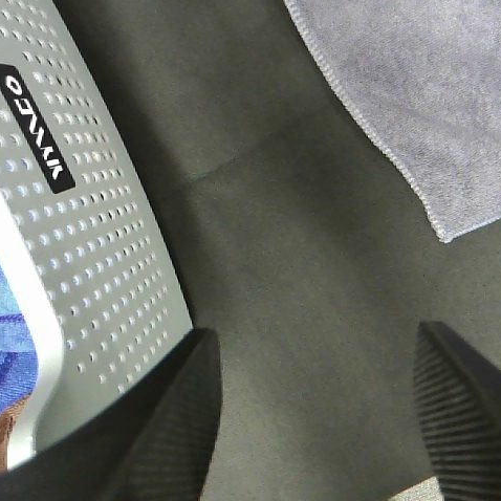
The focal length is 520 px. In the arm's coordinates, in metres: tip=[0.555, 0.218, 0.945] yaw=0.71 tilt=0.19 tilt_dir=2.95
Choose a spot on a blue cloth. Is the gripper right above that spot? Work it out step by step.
Blue cloth: pixel (7, 374)
Where the gripper would land: (345, 205)
Offset right in the picture ≈ -0.183 m
Offset up in the picture ≈ -0.092 m
Picture right, in the arm's axes = (cos(yaw), sin(yaw)) = (cos(0.71), sin(0.71)) = (0.758, 0.652)
Picture up, in the arm's axes = (-sin(yaw), cos(yaw)) = (-0.652, 0.758)
Move = offset right × picture right + offset up × picture up = -0.183 × (0.758, 0.652) + (-0.092) × (-0.652, 0.758) = (-0.079, -0.189) m
New position = tip + move = (0.555, 0.218) + (-0.079, -0.189) = (0.476, 0.029) m
Length of the move = √((-0.079)² + (-0.189)²) = 0.205 m
Lined up (within 0.02 m)? 0.205 ≥ 0.02, so no
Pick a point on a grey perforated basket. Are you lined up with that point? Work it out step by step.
Grey perforated basket: pixel (91, 238)
Where the gripper would land: (345, 205)
Offset right in the picture ≈ -0.115 m
Offset up in the picture ≈ -0.003 m
Picture right, in the arm's axes = (cos(yaw), sin(yaw)) = (cos(0.71), sin(0.71)) = (0.758, 0.652)
Picture up, in the arm's axes = (-sin(yaw), cos(yaw)) = (-0.652, 0.758)
Move = offset right × picture right + offset up × picture up = -0.115 × (0.758, 0.652) + (-0.003) × (-0.652, 0.758) = (-0.085, -0.077) m
New position = tip + move = (0.555, 0.218) + (-0.085, -0.077) = (0.470, 0.141) m
Length of the move = √((-0.085)² + (-0.077)²) = 0.115 m
Lined up (within 0.02 m)? 0.115 ≥ 0.02, so no
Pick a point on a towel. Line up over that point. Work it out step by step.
Towel: pixel (495, 100)
Where the gripper would land: (345, 205)
Offset right in the picture ≈ 0.086 m
Offset up in the picture ≈ 0.067 m
Picture right, in the arm's axes = (cos(yaw), sin(yaw)) = (cos(0.71), sin(0.71)) = (0.758, 0.652)
Picture up, in the arm's axes = (-sin(yaw), cos(yaw)) = (-0.652, 0.758)
Move = offset right × picture right + offset up × picture up = 0.086 × (0.758, 0.652) + 0.067 × (-0.652, 0.758) = (0.022, 0.107) m
New position = tip + move = (0.555, 0.218) + (0.022, 0.107) = (0.577, 0.325) m
Length of the move = √(0.022² + 0.107²) = 0.109 m
Lined up to begin with (within 0.02 m)? 0.109 ≥ 0.02, so no
